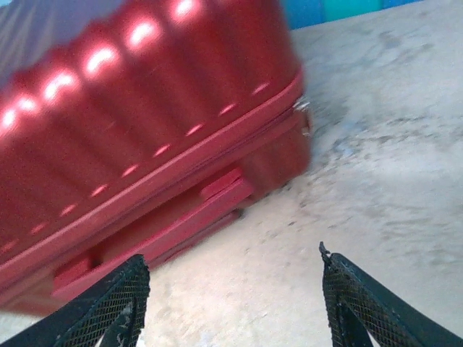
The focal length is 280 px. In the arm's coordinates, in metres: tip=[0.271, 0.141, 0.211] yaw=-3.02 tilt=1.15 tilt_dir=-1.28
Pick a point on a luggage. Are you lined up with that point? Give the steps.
Luggage: at (145, 130)
Going straight down, the gripper lands at: (319, 338)
Error right in the picture ≈ -0.082 m
Error up in the picture ≈ 0.118 m
Picture right, in the arm's axes = (cos(yaw), sin(yaw)) = (cos(-3.02), sin(-3.02)) = (-0.993, -0.121)
Picture up, in the arm's axes = (-sin(yaw), cos(yaw)) = (0.121, -0.993)
Move = error right * picture right + error up * picture up = -0.082 * (-0.993, -0.121) + 0.118 * (0.121, -0.993) = (0.096, -0.107) m
Goal = tip + move = (0.271, 0.141) + (0.096, -0.107) = (0.367, 0.034) m
Distance to move = sqrt(0.096^2 + (-0.107)^2) = 0.144 m
Lined up (within 0.02 m)? 0.144 >= 0.02, so no
